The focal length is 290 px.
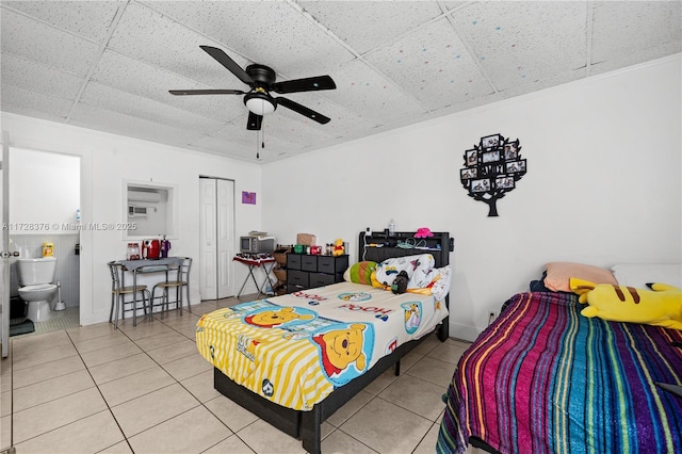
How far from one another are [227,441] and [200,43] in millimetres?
2796

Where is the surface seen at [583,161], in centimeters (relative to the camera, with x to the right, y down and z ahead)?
(230, -62, 277)

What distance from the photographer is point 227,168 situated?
5.50 m

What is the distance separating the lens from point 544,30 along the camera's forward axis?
2096 millimetres

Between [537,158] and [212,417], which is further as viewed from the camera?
[537,158]

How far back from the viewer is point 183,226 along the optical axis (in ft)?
16.2

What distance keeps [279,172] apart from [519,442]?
5.30 meters

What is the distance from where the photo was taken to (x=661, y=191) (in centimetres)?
245

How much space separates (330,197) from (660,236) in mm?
3751

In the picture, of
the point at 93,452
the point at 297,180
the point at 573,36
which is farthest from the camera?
the point at 297,180

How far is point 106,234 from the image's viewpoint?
13.7 ft

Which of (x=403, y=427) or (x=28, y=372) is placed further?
(x=28, y=372)

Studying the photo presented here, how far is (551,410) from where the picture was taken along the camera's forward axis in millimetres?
1114

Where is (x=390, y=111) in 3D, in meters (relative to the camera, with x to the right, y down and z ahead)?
(0.59, -1.37, 3.46)

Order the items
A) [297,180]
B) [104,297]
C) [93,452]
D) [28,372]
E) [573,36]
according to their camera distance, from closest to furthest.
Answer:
[93,452], [573,36], [28,372], [104,297], [297,180]

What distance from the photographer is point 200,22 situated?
79.3 inches

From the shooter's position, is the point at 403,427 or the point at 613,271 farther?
the point at 613,271

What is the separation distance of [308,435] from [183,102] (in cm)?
339

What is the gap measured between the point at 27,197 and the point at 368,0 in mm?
5830

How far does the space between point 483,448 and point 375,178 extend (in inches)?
134

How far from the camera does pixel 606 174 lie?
267 centimetres

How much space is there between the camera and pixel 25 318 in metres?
4.14

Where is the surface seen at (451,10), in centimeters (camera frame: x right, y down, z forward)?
(72, -142, 191)
